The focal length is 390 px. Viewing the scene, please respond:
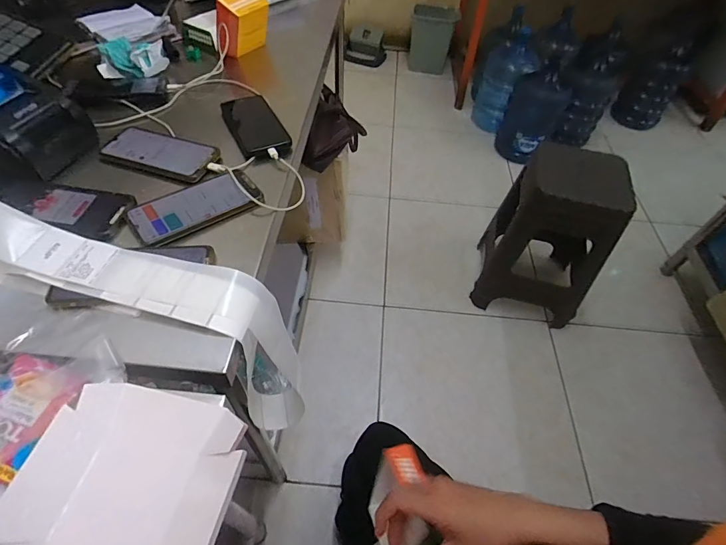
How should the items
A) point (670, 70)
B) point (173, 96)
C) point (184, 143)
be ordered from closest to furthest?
point (184, 143) → point (173, 96) → point (670, 70)

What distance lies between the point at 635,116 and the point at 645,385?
5.686ft

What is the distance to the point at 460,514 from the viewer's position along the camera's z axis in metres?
0.365

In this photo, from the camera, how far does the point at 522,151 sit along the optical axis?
2.014 metres

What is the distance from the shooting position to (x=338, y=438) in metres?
1.159

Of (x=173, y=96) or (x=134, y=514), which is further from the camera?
(x=173, y=96)

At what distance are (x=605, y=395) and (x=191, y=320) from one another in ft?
4.270

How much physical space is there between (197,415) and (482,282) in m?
1.202

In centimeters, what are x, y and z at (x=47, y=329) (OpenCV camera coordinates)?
(-34.5, 6.3, 43.0)

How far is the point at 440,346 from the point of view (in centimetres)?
133.3

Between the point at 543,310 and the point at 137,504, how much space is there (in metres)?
1.321

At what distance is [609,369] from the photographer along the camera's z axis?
1294mm

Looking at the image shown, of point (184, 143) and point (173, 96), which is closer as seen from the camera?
point (184, 143)

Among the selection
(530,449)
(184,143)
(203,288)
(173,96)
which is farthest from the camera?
(530,449)

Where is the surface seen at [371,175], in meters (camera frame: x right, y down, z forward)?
(0.039, -0.454, 1.834)

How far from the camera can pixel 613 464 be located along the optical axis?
1.088 meters

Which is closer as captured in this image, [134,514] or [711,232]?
[134,514]

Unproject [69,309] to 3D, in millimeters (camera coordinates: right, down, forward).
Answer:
(-331, 42, 444)

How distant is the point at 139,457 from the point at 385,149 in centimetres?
198.0

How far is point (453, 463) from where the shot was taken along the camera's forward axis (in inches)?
44.64

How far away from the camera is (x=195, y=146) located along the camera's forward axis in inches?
24.19

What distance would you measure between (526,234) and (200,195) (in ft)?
3.699

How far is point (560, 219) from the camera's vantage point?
46.26 inches
